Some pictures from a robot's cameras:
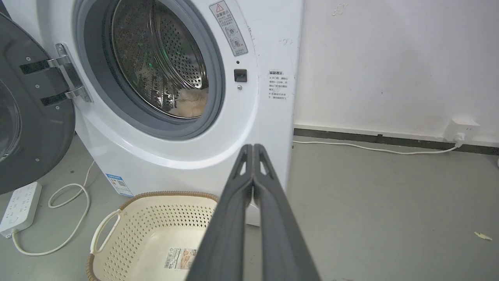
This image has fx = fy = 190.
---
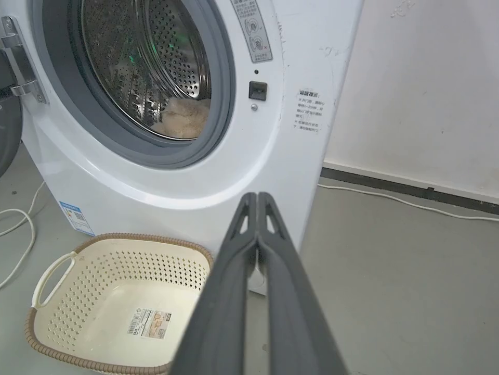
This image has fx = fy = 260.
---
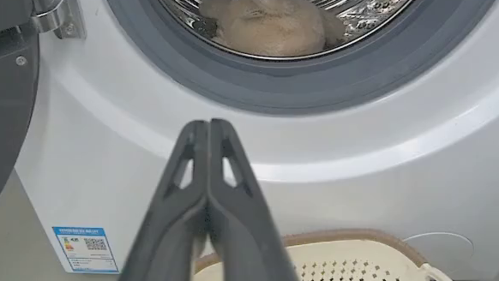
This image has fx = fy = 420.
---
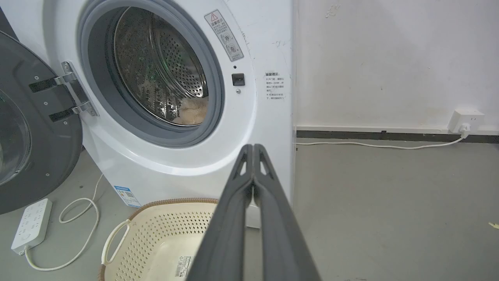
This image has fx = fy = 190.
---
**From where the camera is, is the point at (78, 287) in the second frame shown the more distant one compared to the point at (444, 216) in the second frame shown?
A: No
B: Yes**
A

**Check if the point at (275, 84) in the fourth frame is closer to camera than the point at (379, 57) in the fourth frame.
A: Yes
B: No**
A

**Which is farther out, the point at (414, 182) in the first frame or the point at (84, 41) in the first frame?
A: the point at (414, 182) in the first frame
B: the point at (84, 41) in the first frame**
A

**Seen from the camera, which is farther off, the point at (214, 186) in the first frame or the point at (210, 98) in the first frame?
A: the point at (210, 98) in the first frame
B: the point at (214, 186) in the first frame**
B

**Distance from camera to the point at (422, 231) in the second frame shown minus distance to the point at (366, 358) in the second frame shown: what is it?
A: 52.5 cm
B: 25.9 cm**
B

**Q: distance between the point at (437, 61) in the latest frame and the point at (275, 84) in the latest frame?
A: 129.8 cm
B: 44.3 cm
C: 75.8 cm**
C

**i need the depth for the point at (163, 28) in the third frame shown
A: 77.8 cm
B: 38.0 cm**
B

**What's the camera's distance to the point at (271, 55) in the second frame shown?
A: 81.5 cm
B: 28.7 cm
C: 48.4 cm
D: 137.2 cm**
B

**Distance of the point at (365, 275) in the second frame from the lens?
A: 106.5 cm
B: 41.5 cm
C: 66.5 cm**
C

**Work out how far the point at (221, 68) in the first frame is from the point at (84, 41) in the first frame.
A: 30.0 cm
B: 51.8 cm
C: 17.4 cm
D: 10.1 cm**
A

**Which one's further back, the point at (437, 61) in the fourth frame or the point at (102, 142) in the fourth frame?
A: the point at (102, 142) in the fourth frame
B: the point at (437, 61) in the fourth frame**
B

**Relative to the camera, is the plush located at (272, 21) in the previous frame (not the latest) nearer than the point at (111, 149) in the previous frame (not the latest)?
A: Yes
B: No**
B

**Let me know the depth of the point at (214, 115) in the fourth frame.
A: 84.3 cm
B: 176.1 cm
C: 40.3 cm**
C

